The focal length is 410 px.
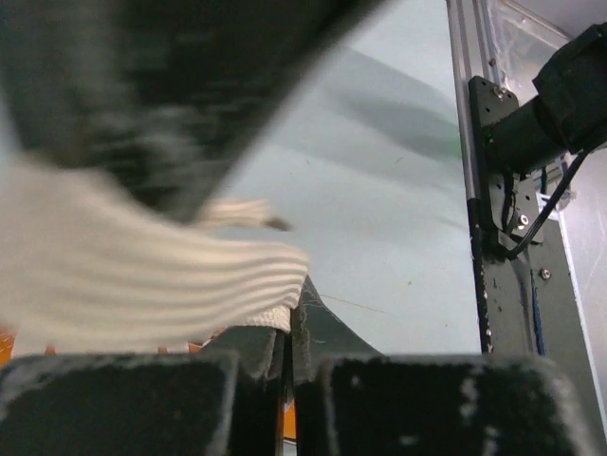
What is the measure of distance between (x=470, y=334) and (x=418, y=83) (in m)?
0.265

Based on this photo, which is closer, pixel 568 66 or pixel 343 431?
pixel 343 431

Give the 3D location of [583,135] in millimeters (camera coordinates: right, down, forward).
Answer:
(237, -78, 346)

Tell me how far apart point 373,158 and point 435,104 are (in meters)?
0.125

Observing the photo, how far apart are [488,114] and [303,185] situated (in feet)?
0.848

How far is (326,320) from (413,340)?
9.46 inches

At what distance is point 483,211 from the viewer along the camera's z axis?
0.395 m

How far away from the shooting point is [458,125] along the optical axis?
44.2 cm

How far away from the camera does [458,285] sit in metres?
0.355

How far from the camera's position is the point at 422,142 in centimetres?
40.6

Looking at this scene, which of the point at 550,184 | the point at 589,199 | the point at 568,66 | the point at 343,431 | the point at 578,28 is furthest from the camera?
the point at 578,28

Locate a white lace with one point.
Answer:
[138, 286]

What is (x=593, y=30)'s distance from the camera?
32.2 cm

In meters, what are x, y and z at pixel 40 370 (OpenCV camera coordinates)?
(-0.021, 0.012, 0.032)

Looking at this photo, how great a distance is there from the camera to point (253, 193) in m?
0.304

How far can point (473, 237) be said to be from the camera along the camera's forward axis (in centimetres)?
38.5

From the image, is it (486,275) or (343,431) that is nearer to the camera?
(343,431)

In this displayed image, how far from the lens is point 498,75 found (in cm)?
50.9
